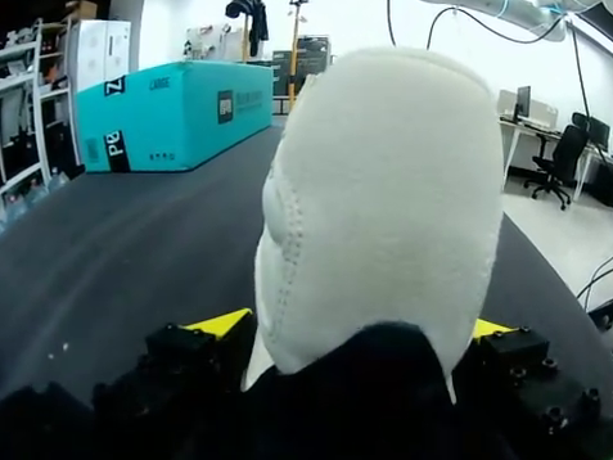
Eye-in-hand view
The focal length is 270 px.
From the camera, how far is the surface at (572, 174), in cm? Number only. 183
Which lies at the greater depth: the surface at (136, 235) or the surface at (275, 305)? surface at (136, 235)
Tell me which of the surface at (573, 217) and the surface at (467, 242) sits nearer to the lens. surface at (467, 242)
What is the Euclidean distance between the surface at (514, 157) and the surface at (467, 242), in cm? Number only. 392
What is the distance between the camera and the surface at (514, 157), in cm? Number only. 273
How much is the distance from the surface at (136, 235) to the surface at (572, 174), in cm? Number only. 348
